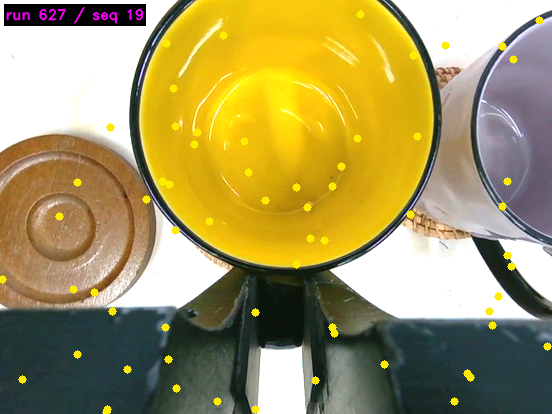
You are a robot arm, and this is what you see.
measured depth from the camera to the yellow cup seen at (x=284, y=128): 140 mm.
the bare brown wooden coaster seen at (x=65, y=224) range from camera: 200 mm.
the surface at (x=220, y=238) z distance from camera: 102 mm.
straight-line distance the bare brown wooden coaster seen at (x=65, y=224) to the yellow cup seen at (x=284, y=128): 150 mm.
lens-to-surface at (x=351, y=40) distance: 106 mm.
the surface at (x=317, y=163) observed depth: 143 mm.
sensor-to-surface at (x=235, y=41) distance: 109 mm.
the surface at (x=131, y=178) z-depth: 196 mm.
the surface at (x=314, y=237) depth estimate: 116 mm.
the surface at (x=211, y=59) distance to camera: 110 mm.
